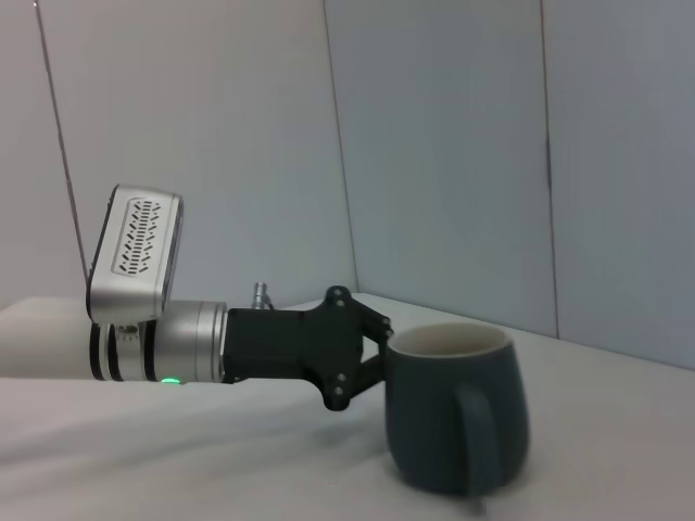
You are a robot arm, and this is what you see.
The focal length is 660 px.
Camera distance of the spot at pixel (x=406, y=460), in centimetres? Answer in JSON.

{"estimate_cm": 41.1}

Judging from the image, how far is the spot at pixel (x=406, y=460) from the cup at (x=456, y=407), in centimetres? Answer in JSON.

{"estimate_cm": 5.3}

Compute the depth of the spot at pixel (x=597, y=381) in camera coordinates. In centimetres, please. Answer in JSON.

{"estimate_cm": 56.3}

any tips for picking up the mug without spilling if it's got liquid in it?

Grip it firmly by the handle or body, keep it upright and move slowly.

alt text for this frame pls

A robot arm with a black gripper reaches toward a dark mug on a white surface.

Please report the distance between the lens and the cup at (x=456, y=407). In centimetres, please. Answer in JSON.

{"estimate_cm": 38.7}

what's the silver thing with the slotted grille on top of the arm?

Looks like a camera or sensor module

